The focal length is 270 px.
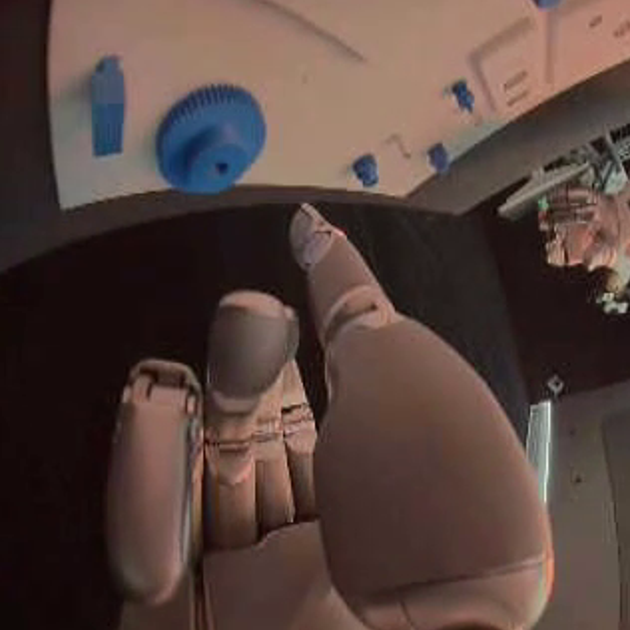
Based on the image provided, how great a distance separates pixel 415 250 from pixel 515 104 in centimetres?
100.2

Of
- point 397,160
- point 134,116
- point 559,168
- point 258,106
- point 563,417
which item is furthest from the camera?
point 563,417

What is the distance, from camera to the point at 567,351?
1.798 meters

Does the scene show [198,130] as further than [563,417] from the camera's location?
No

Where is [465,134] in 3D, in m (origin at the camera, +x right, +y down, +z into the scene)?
(0.165, -0.172, 0.256)

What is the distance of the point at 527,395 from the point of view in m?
2.053

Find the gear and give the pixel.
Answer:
(210,138)

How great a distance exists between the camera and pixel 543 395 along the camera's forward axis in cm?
198.7

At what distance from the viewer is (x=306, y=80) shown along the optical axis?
134 millimetres

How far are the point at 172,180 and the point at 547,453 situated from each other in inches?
106.44

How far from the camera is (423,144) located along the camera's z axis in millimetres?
251

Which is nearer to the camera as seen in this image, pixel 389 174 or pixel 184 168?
pixel 184 168

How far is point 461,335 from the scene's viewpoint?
1.287m

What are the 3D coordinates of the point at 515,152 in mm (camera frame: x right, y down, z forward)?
(321, -230, 344)

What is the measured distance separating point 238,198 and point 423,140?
0.187 metres

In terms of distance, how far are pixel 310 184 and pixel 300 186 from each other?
1.0 cm

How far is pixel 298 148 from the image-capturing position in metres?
0.190

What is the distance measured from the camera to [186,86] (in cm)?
10.4
